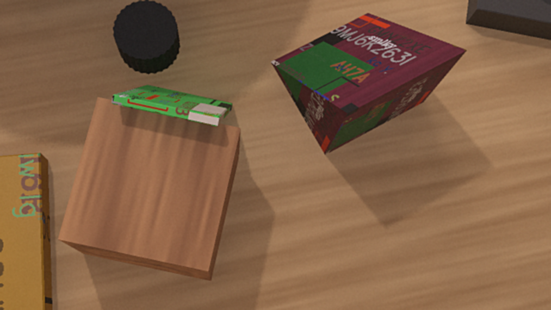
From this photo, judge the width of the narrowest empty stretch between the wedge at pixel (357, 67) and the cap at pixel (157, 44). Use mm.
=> Approx. 46 millimeters
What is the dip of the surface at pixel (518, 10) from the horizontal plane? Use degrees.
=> Approx. 0°
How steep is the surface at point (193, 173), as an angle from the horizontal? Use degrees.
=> Approx. 0°
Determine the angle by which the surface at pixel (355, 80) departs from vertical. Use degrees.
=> Approx. 38°
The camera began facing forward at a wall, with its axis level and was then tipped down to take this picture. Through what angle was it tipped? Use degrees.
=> Approx. 76°
